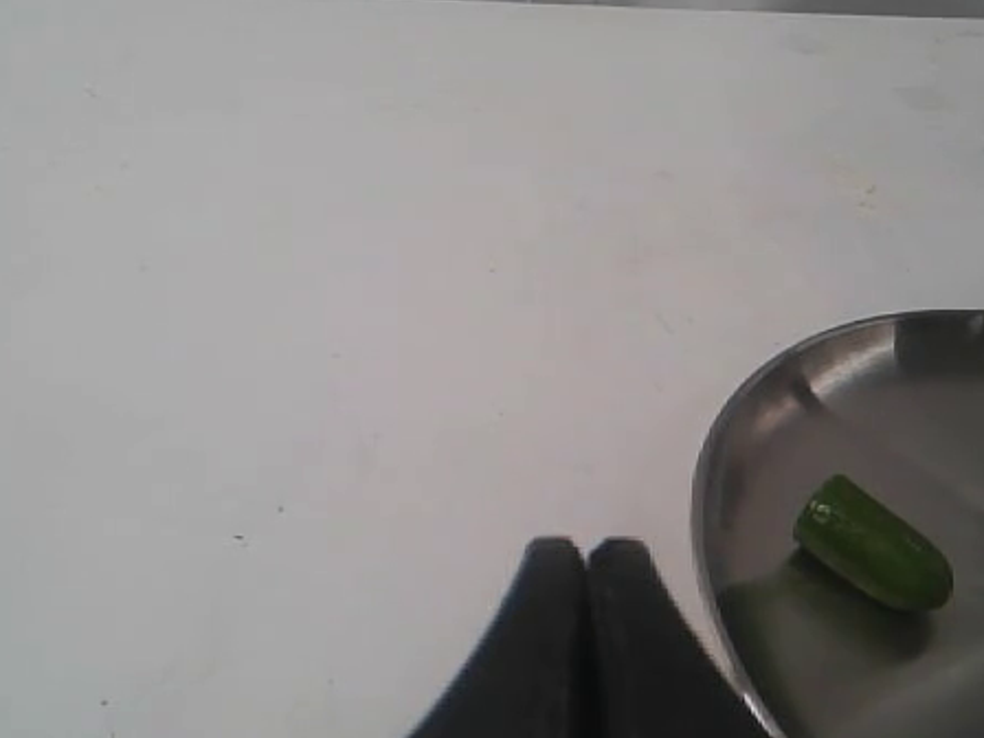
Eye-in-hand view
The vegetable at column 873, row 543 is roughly twenty-four millimetres across.
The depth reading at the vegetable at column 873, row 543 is three hundred thirteen millimetres.
